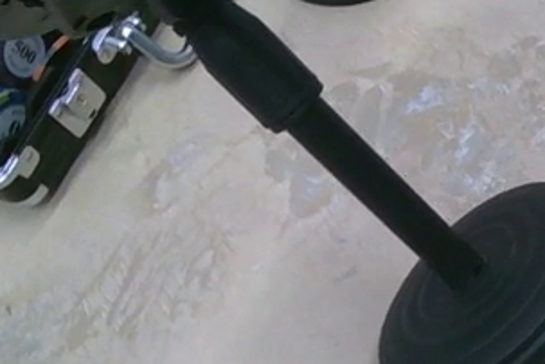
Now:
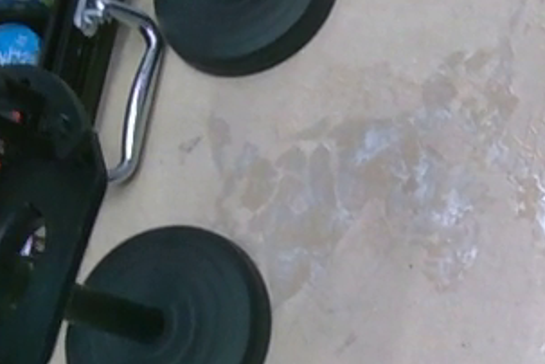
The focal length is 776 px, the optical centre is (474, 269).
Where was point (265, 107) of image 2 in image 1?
[334, 38]
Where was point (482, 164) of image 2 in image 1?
[527, 144]
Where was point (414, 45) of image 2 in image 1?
[493, 20]
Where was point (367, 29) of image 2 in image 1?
out of view
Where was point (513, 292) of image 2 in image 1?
hidden
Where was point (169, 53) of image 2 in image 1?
out of view
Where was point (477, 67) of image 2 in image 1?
out of view
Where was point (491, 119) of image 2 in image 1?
out of view
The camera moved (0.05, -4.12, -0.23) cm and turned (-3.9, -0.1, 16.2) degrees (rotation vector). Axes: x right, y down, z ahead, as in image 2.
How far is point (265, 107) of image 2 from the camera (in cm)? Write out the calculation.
Match in image 1: (334, 38)
Lens distortion: small
With the camera's turn undone = (334, 38) rotated by (3.9, 0.1, -16.2) degrees = (265, 30)
Parallax in y = 30 − 107 = -77 px
Pixels from centre = 30 − 269 = -239 px
Depth = (focal length × move down − pixels from centre × move ahead) ÷ parallax = (776 × (-4.12) − (-239) × (-0.23)) ÷ (-77) = (-3197.12 − 54.97) ÷ (-77) = -3252.09 ÷ (-77) = 42.2 cm
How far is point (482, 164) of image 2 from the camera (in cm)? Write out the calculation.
Match in image 1: (527, 144)
Lens distortion: small
With the camera's turn undone = (527, 144) rotated by (3.9, 0.1, -16.2) degrees = (484, 80)
Parallax in y = 80 − 164 = -84 px
Pixels from centre = 80 − 269 = -189 px
Depth = (focal length × move down − pixels from centre × move ahead) ÷ parallax = (776 × (-4.12) − (-189) × (-0.23)) ÷ (-84) = (-3197.12 − 43.47) ÷ (-84) = -3240.59 ÷ (-84) = 38.6 cm
